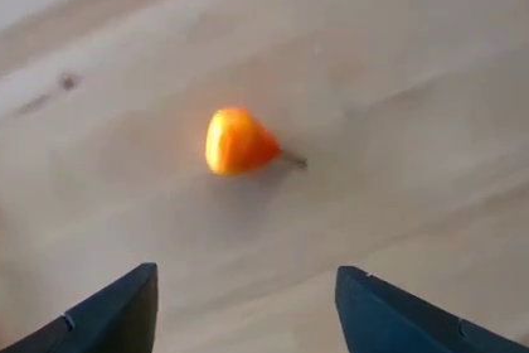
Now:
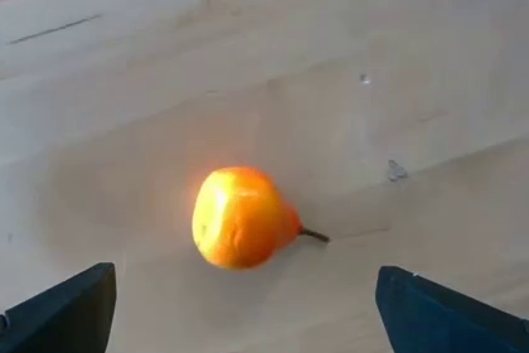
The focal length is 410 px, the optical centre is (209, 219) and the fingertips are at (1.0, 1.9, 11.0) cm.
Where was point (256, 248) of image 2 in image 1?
[243, 157]
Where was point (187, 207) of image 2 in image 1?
[202, 142]
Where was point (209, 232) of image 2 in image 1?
[213, 151]
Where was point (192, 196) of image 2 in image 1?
[204, 133]
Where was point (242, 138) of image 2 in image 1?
[236, 95]
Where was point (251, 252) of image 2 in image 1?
[239, 159]
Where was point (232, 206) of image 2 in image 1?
[223, 129]
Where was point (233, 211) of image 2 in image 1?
[225, 133]
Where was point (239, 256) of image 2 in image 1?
[231, 162]
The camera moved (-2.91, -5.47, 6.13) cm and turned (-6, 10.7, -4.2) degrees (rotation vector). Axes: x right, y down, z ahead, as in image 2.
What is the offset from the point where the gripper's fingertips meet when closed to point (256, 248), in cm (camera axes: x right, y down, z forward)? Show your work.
In image 1: (243, 157)
Lens distortion: small
Corrected for the turn = (243, 157) rotated by (6, -10.7, 4.2) degrees = (172, 112)
Shift in y = 112 − 248 = -136 px
Pixels from centre = 112 − 219 = -107 px
Depth = (focal length × move down − pixels from centre × move ahead) ÷ shift = (410 × (-5.47) − (-107) × 6.13) ÷ (-136) = (-2242.7 − (-655.91)) ÷ (-136) = -1586.79 ÷ (-136) = 11.7 cm
Right of the camera = (x − centre x) × depth ÷ focal length = (256 − 209) × 11.7 ÷ 410 = 1.3 cm
Down from the camera = (y − centre y) × depth ÷ focal length = (248 − 219) × 11.7 ÷ 410 = 0.8 cm
From the fingertips = (right, down, depth) − fingertips = (1.3, 0.8, 11.7) − (1.0, 1.9, 11.0) = (0.3, -1.1, 0.7) cm
Is that point where the fingertips would close? maybe
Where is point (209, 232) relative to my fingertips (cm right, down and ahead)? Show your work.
In image 1: (213, 151)
Lens distortion: small
Corrected for the turn = (213, 151) rotated by (6, -10.7, 4.2) degrees = (142, 102)
Shift in y = 102 − 232 = -130 px
Pixels from centre = 102 − 219 = -117 px
Depth = (focal length × move down − pixels from centre × move ahead) ÷ shift = (410 × (-5.47) − (-117) × 6.13) ÷ (-130) = (-2242.7 − (-717.21)) ÷ (-130) = -1525.49 ÷ (-130) = 11.7 cm
Right of the camera = (x − centre x) × depth ÷ focal length = (209 − 209) × 11.7 ÷ 410 = 0.0 cm
Down from the camera = (y − centre y) × depth ÷ focal length = (232 − 219) × 11.7 ÷ 410 = 0.4 cm
From the fingertips = (right, down, depth) − fingertips = (0.0, 0.4, 11.7) − (1.0, 1.9, 11.0) = (-1.0, -1.5, 0.7) cm
Is that point where the fingertips would close? maybe
